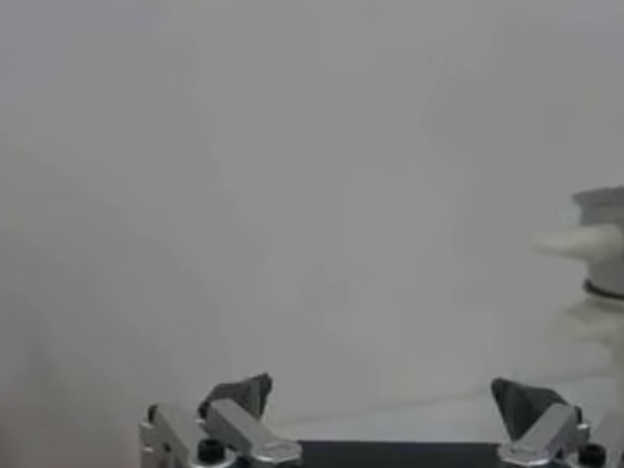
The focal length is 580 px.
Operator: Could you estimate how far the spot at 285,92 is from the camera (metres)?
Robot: about 0.693 m
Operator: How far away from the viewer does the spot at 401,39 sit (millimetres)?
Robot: about 660 mm
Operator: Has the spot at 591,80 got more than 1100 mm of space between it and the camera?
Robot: no
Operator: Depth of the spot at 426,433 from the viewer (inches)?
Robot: about 23.4 in
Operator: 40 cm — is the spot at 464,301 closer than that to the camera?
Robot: no
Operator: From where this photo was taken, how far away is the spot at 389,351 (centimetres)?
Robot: about 69.2 cm
